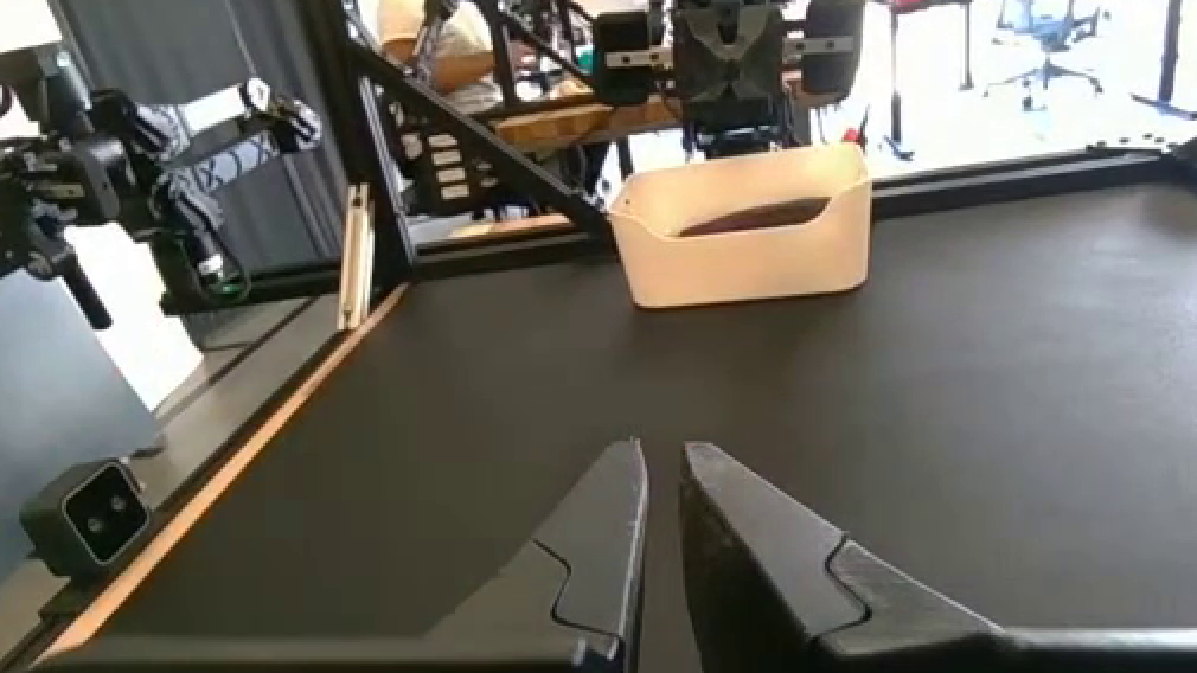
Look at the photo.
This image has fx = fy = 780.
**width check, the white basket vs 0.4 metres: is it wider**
no

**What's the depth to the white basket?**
about 0.580 metres

